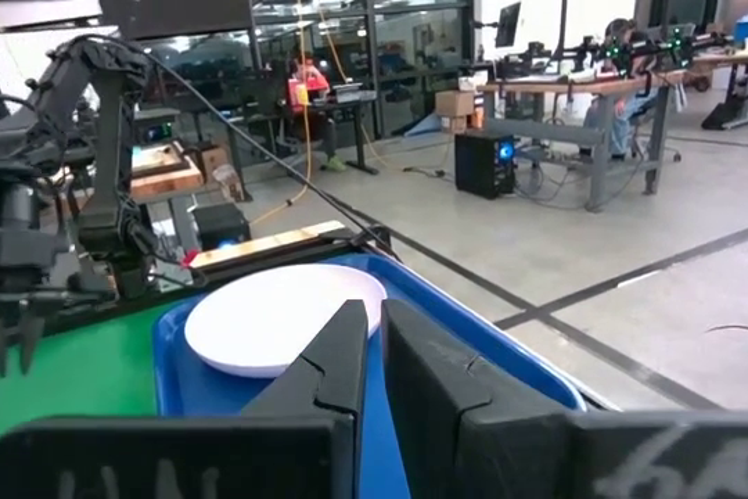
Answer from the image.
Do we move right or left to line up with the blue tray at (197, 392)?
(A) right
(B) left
(B) left
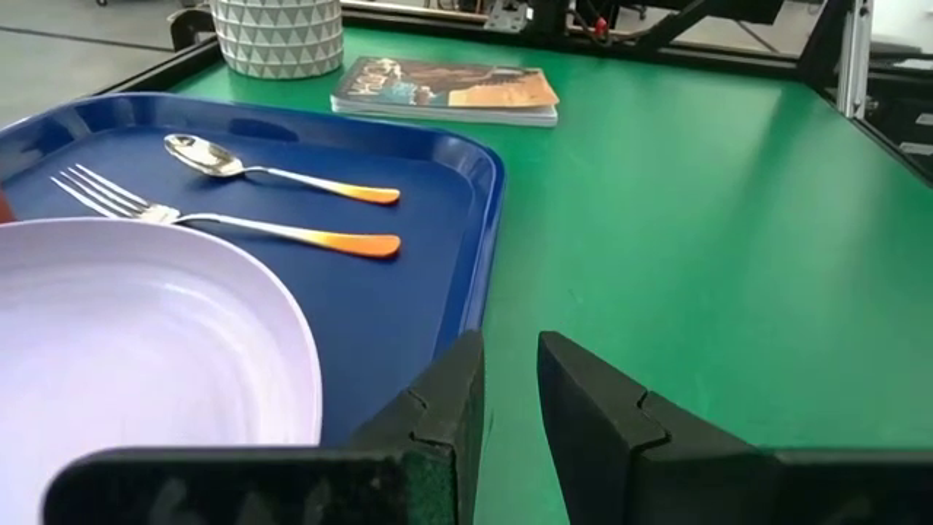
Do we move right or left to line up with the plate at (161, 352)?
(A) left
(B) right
(A) left
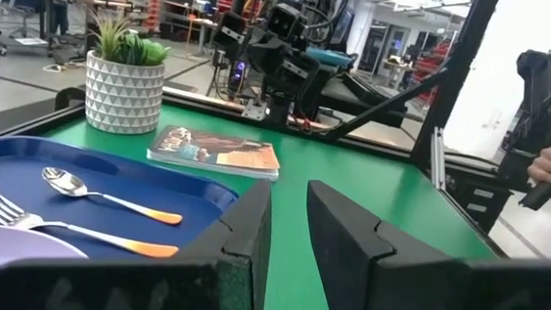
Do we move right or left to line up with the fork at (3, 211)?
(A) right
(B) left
(B) left
